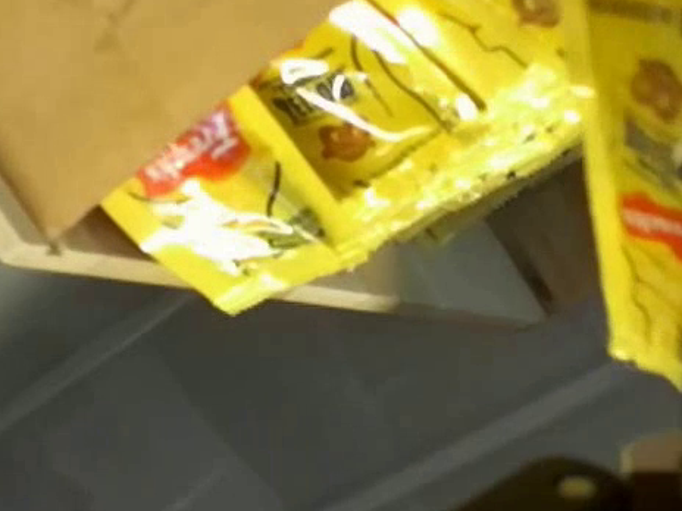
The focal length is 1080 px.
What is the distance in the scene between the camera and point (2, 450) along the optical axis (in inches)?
19.43

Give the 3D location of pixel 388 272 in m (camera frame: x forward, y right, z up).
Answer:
(0.272, 0.012, -0.004)

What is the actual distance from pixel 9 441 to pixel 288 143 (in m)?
0.331

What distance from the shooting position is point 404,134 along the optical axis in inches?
8.01

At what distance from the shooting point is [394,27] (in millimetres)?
187

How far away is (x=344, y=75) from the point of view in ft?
0.647

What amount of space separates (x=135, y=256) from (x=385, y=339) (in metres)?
0.169

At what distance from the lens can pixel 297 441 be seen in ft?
1.346

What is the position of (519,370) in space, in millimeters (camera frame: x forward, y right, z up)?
(349, 58, -38)

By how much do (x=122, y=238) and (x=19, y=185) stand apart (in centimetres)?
2.1

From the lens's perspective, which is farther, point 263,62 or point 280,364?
point 280,364

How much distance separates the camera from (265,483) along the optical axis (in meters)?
0.425

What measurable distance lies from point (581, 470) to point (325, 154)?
103 mm

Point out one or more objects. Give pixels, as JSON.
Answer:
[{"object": "sachet", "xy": [663, 174]}]

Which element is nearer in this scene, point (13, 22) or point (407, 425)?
point (13, 22)

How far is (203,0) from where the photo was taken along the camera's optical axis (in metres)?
0.176

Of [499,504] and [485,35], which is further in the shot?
[485,35]

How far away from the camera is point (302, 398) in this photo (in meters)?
0.403
